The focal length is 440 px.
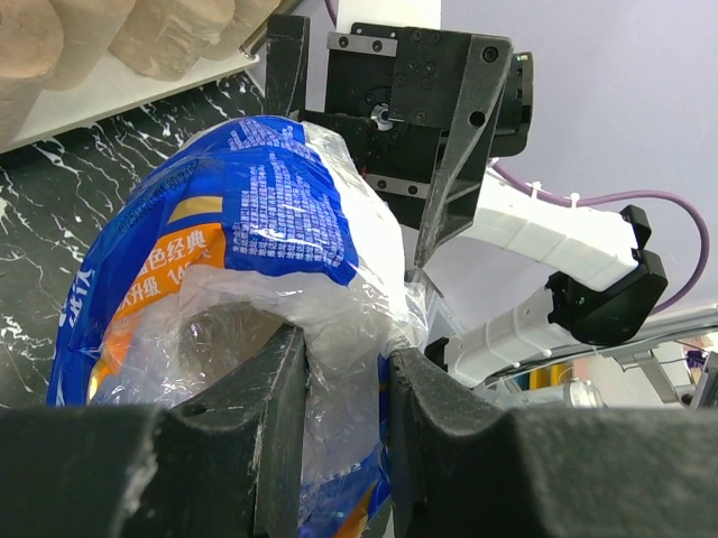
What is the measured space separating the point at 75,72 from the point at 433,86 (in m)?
0.352

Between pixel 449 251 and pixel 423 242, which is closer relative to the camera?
pixel 423 242

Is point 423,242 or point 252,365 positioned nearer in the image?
point 252,365

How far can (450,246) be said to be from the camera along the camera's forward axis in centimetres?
88.1

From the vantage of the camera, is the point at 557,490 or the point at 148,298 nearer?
the point at 557,490

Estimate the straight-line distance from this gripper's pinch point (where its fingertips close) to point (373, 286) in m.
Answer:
0.038

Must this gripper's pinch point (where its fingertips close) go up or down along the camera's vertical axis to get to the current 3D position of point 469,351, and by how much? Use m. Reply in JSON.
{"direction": "down", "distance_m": 0.088}

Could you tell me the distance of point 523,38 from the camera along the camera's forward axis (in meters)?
0.609

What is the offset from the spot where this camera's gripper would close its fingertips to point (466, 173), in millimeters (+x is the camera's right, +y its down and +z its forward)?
(66, -74, 94)

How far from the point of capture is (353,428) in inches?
4.91

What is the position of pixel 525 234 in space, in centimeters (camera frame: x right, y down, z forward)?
(15.6, -3.3, 39.0)

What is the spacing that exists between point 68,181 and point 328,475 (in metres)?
0.470

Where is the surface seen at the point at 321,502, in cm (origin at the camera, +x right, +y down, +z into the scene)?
(-0.8, 6.4, 12.2)

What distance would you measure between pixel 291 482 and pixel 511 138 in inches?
12.00

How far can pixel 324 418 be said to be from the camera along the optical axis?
12.3 centimetres

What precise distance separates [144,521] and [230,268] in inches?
3.07

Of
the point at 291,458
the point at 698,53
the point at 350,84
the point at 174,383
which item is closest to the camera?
the point at 291,458

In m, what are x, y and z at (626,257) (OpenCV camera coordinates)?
(0.246, -0.013, 0.388)

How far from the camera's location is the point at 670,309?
2.514ft

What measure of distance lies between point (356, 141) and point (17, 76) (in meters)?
0.231

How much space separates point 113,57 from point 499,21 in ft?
1.635

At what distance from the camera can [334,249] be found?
112 millimetres

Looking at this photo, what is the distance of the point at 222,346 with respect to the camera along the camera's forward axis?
0.118 m

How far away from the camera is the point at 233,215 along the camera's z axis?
108mm

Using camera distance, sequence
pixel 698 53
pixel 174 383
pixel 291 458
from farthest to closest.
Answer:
pixel 698 53
pixel 174 383
pixel 291 458

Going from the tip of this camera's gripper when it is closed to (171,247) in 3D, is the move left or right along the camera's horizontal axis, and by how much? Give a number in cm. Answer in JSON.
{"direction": "left", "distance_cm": 4.3}

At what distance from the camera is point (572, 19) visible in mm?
576
